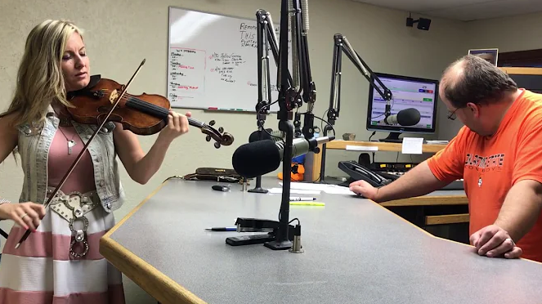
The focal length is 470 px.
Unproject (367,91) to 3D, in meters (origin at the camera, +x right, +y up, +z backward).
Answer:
(0.83, 0.52, -4.04)

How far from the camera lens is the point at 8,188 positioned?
9.32 feet

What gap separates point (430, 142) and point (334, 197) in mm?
1425

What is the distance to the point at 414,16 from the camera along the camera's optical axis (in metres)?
4.22

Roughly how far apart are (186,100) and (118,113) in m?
1.67

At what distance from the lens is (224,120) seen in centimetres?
343

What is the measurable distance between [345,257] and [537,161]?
0.76 meters

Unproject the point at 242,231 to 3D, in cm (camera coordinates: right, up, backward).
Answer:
(-7, -20, -116)

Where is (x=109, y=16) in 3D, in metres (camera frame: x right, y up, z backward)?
(-1.03, 0.87, -3.02)

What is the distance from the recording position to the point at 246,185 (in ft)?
7.08

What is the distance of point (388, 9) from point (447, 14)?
1.94 ft

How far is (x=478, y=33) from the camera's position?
4443 millimetres

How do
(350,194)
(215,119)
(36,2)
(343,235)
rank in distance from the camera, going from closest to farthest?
(343,235), (350,194), (36,2), (215,119)

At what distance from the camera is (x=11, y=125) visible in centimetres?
142

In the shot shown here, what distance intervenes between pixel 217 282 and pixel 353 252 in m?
0.39

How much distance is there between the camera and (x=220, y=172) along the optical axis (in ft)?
8.15

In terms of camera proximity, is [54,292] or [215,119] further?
[215,119]

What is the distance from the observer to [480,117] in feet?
5.46

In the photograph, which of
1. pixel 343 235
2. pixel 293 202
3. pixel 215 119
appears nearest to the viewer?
pixel 343 235

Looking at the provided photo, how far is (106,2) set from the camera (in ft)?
9.85

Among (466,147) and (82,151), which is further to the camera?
(466,147)

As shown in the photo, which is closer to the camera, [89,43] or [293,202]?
[293,202]

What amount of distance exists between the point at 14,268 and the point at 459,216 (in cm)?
213
